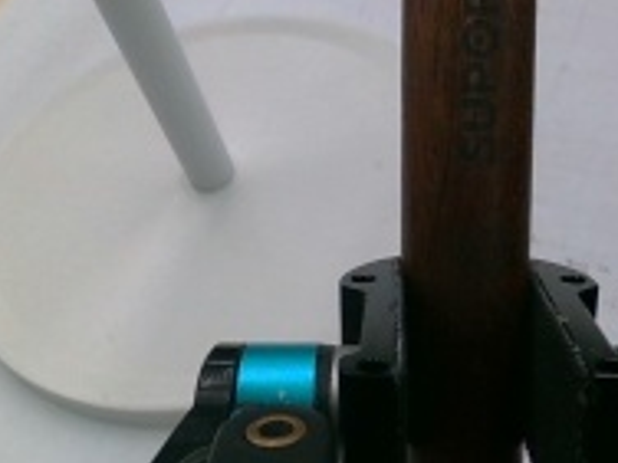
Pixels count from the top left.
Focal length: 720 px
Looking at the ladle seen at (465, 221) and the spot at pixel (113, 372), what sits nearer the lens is the ladle seen at (465, 221).
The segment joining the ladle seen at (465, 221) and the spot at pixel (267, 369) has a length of 2.9 centimeters.
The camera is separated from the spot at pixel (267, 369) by 7.9 centimeters.
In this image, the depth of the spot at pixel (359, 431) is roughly 7.1 centimeters.
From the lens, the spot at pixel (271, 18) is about 36.3 centimeters away.
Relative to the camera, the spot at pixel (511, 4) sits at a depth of 8.2 centimeters.
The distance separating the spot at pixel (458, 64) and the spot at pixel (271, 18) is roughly 29.4 centimeters.
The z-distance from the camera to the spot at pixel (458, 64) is 8.3 centimeters.
